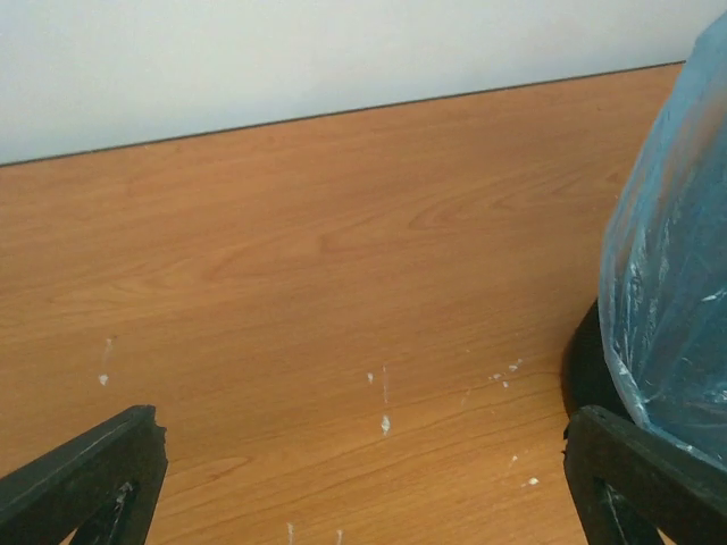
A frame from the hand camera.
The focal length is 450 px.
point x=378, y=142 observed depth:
51.8 centimetres
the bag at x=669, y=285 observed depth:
18.5 centimetres
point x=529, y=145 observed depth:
52.4 centimetres
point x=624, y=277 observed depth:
20.4 centimetres
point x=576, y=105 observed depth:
57.7 centimetres
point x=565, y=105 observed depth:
57.6 centimetres
